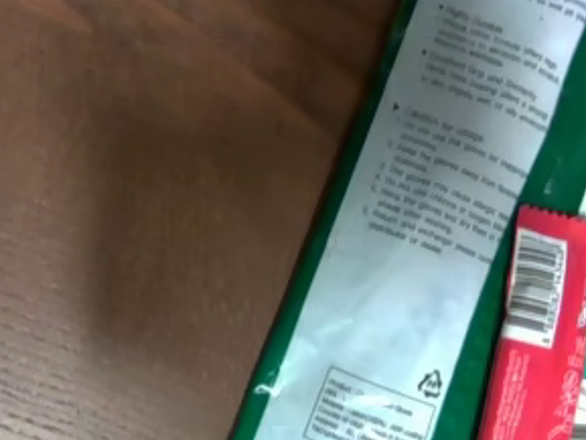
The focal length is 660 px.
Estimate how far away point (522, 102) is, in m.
0.195
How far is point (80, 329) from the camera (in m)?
0.194
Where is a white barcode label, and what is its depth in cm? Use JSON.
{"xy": [538, 250], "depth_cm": 19.4}
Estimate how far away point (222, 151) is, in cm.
19.9
